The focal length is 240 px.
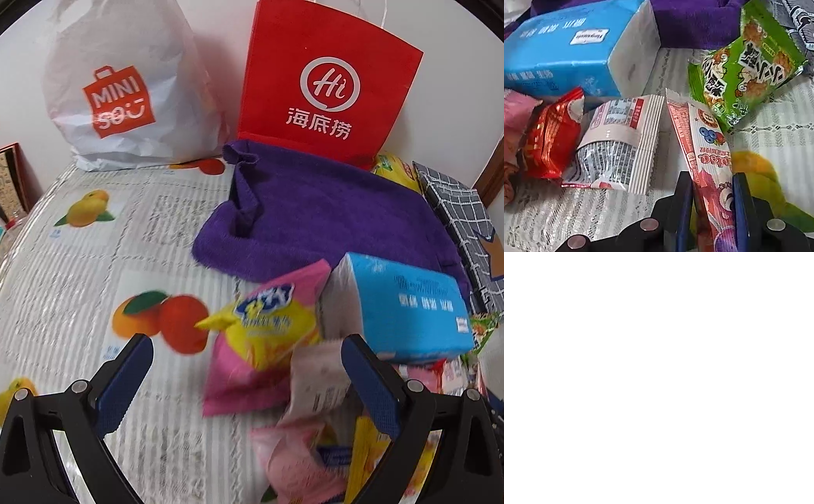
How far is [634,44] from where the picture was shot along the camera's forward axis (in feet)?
0.528

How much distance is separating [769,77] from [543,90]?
160mm

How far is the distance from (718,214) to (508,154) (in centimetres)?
14.2

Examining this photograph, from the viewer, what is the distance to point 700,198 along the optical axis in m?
0.102

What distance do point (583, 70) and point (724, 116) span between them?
0.091 m

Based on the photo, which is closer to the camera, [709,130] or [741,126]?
[709,130]

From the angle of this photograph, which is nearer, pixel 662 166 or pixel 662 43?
pixel 662 166

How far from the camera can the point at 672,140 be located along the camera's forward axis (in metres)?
0.156

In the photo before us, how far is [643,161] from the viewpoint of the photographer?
130mm

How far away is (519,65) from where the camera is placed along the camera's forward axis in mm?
157

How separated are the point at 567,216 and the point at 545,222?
18 mm

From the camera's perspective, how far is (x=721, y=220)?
9.5 centimetres

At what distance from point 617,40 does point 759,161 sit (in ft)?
0.373

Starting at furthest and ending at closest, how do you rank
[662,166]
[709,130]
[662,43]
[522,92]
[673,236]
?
1. [662,43]
2. [522,92]
3. [662,166]
4. [709,130]
5. [673,236]

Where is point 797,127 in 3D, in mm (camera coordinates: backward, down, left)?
(-139, 1, -91)

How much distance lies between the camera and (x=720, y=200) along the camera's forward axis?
0.328 feet

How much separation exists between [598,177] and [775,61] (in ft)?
0.412

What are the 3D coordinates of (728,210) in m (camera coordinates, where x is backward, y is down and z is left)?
(-0.097, 0.038, -0.029)

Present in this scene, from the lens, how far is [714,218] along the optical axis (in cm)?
9.6

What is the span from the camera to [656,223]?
0.080 metres

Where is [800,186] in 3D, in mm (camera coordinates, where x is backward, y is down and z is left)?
(-116, 36, -79)

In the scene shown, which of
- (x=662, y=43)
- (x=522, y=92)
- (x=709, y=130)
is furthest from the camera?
(x=662, y=43)

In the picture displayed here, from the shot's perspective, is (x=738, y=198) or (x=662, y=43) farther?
(x=662, y=43)
